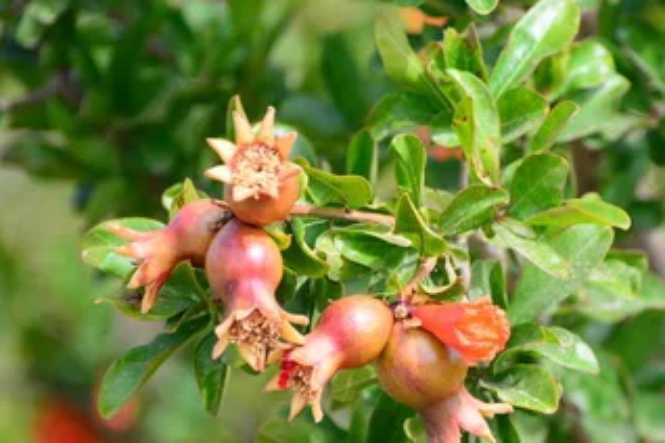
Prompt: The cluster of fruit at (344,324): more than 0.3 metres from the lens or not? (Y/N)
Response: Y

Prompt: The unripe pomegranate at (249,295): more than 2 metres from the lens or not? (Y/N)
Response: N

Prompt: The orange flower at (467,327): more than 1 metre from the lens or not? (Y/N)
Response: N

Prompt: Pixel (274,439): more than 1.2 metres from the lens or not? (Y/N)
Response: N

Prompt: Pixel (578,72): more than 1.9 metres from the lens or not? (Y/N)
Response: N

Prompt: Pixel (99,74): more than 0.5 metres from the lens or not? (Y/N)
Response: Y

